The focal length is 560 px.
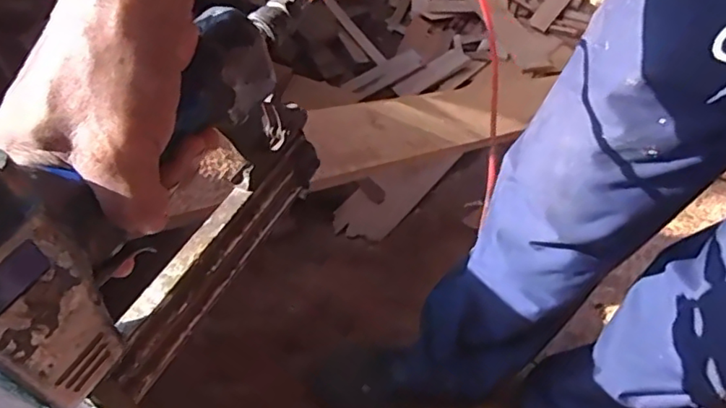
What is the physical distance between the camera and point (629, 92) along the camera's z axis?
473 millimetres

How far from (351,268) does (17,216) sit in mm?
856

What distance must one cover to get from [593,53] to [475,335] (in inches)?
15.99

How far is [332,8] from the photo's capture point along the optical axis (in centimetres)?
157.2

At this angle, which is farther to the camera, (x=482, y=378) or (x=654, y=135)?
(x=482, y=378)

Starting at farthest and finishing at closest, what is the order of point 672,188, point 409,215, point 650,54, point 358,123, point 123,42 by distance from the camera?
point 409,215, point 358,123, point 672,188, point 650,54, point 123,42

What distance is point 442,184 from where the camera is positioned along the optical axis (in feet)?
4.05

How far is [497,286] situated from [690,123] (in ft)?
1.04

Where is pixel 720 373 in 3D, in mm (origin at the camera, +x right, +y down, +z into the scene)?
(344, 164, 584)

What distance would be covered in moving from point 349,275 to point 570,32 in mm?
1254

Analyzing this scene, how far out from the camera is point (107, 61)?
0.20m

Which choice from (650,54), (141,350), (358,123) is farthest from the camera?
(358,123)

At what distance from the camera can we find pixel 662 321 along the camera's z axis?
643 mm

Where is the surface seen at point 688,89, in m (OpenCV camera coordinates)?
(0.257, -0.092, 0.469)

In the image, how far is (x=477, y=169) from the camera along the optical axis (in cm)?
133.8

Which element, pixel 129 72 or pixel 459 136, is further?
pixel 459 136

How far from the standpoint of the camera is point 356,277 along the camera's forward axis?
1020 millimetres

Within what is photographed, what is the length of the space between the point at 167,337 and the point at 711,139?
1.484 feet

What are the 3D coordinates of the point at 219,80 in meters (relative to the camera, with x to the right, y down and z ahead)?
(-0.071, -0.061, 0.270)

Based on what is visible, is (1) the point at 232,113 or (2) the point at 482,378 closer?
(1) the point at 232,113

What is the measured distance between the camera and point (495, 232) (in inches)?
27.38

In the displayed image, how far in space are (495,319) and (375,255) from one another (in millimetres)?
345

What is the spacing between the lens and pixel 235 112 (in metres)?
0.28
